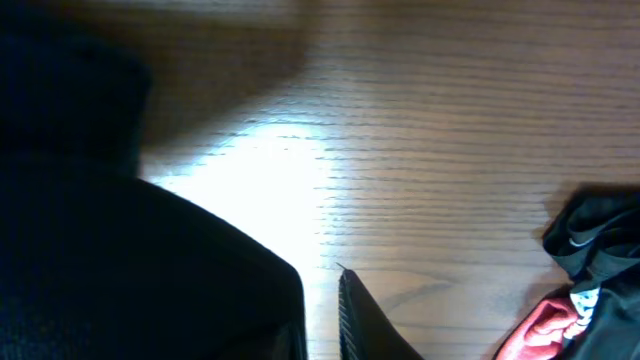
Tell me: pixel (408,340) or pixel (523,244), which is nearer the camera?
pixel (523,244)
Give me the range from the camera to pixel (146,37). Report lengths in m. No need to be exact.
0.11 metres
Depth reading at pixel (536,223) (m)? No need to be exact.
0.17 metres
What's the distance from my viewpoint to pixel (163,161) (m)? No need to be exact.
0.14 metres
Say the depth of pixel (100,250). Report lengths in m. No need to be exact.
0.08 metres
what depth is pixel (627,192) at
Report lengths in m. No need to be exact.
0.16 metres
In the actual world, pixel (536,223) is how far from pixel (100,250) (m)? No need to be exact.
0.20 metres
